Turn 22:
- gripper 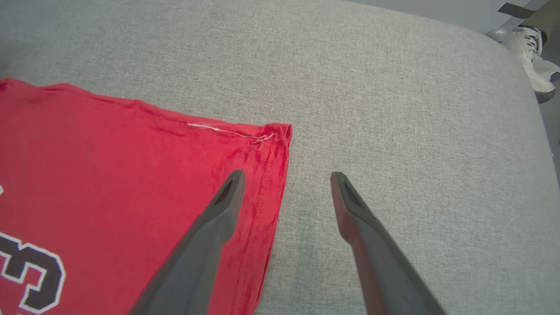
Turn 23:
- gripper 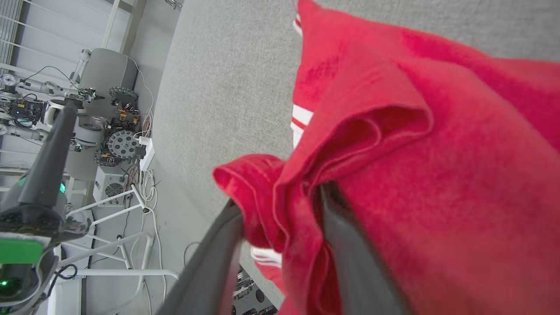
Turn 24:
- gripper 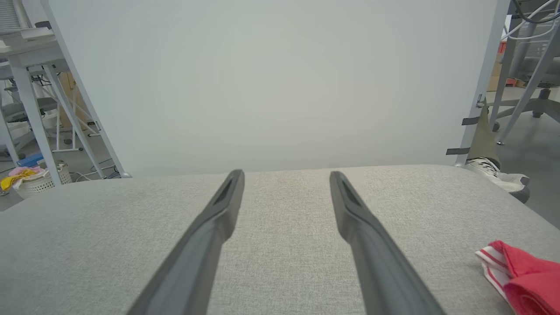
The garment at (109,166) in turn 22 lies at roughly 17.0 centimeters from the camera.
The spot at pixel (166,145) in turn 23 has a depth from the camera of 32.9 centimeters.
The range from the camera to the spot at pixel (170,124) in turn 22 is 18.0 centimeters.
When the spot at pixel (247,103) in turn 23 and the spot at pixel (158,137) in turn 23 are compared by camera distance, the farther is the spot at pixel (158,137) in turn 23.
